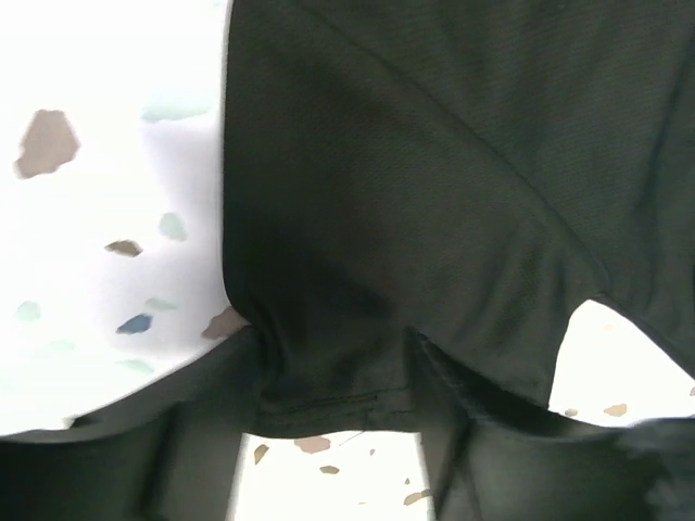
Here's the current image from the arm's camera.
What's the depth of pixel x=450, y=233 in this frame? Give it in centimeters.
15.1 cm.
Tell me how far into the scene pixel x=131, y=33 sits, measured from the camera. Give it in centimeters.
10.1 cm.
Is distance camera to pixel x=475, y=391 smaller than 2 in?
No.
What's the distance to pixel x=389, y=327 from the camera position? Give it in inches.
6.5 in.
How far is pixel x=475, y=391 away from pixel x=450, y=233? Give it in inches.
2.9 in.
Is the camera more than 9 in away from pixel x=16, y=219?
No.
